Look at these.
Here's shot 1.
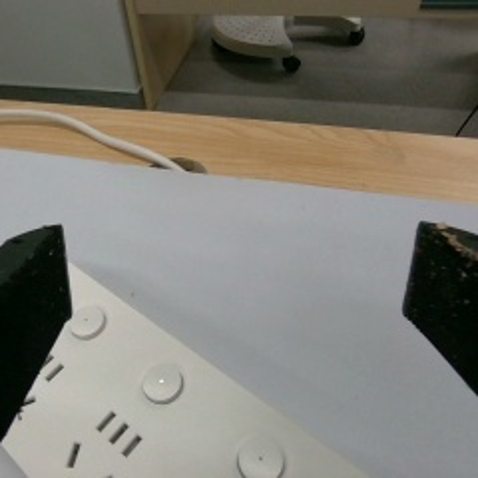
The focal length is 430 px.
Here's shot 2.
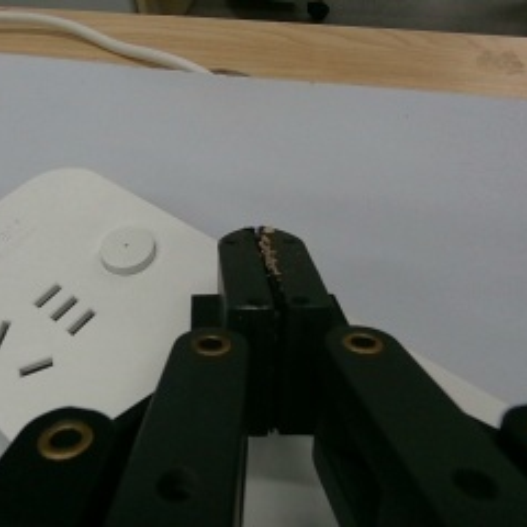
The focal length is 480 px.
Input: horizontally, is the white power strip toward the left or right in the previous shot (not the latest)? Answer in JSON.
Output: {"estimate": "left"}
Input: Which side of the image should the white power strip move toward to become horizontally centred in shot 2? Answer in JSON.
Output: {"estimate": "right"}
